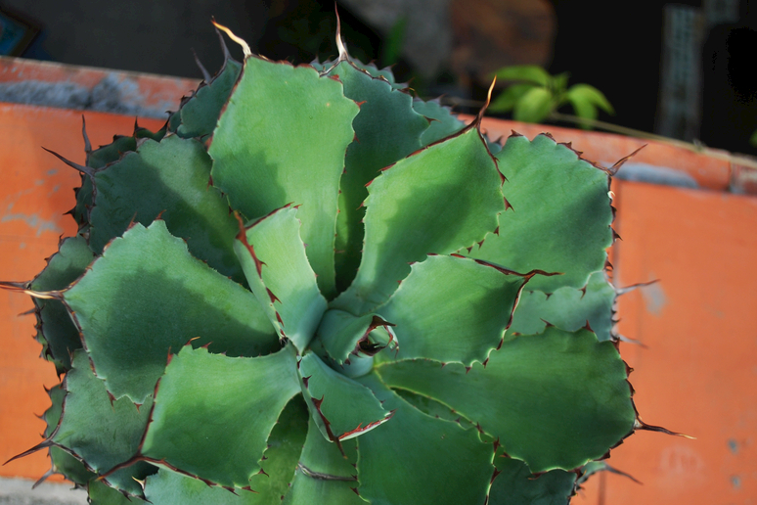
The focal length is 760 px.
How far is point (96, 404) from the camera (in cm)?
33.7
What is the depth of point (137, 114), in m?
0.52
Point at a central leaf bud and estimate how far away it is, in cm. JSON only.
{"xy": [352, 341], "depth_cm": 33.1}
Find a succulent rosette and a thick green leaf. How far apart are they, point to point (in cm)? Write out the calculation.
Succulent rosette: pixel (328, 354), depth ≈ 35.7 cm
Thick green leaf: pixel (535, 395), depth ≈ 34.3 cm
Offset across the image ≈ 9.5 cm
Depth offset = 35.7 - 34.3 = 1.4 cm
Total distance = √(offset across the image² + depth offset²) = √(9.5² + 1.4²) = 9.6 cm
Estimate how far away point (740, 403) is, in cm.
54.7
